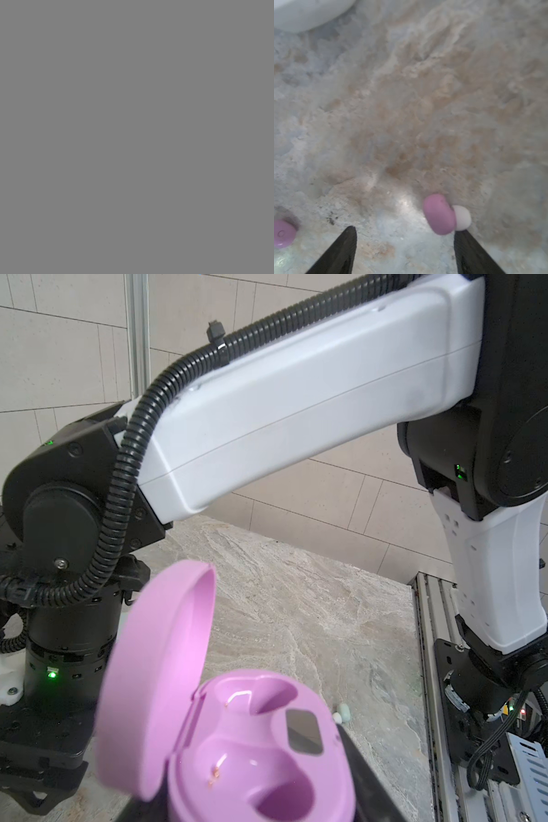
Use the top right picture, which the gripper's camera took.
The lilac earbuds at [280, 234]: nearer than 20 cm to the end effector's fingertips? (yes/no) yes
